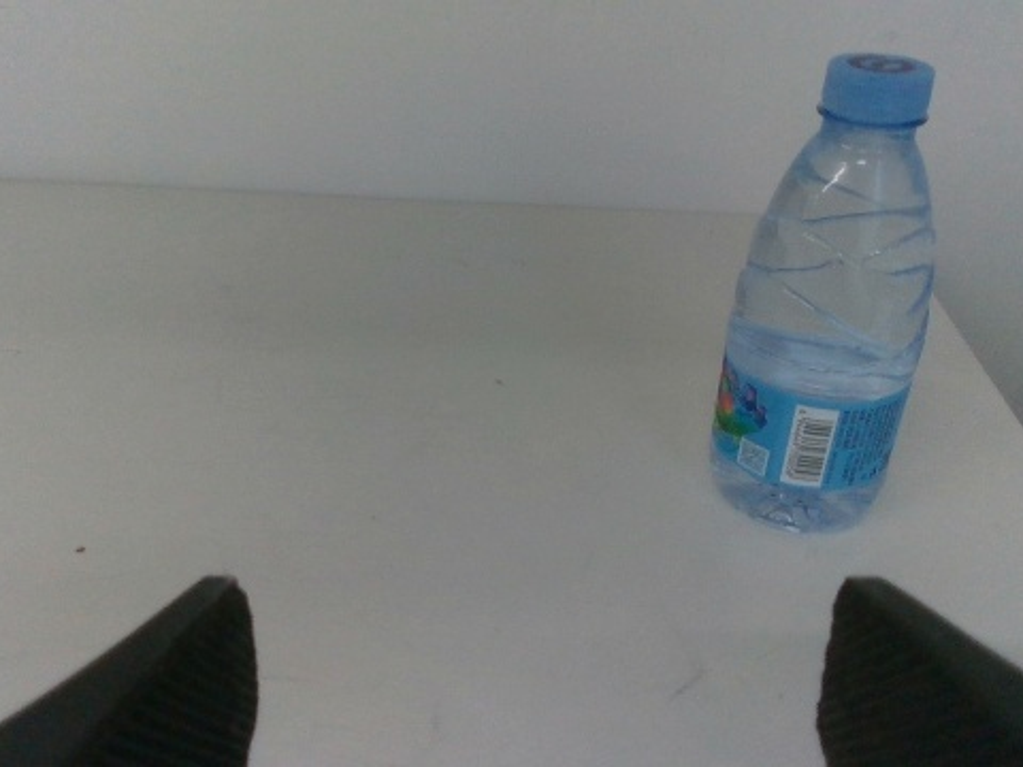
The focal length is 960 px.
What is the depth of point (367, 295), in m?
0.516
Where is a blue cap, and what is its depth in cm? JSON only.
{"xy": [874, 92], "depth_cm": 28.7}
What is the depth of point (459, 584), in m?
0.336
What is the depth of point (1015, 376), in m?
0.666
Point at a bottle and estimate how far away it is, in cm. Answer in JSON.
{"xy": [832, 286], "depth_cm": 31.4}
